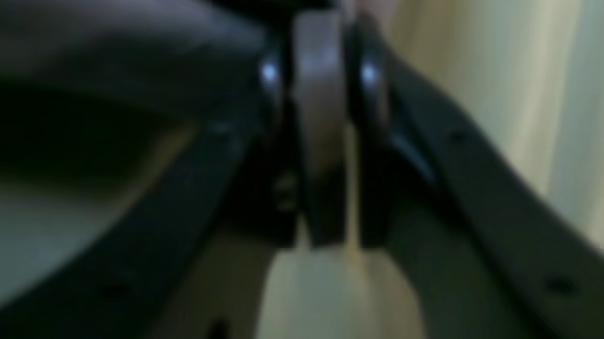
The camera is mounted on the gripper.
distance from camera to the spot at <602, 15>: 18 centimetres
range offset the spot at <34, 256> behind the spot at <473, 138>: 10 centimetres
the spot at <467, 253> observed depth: 7 centimetres
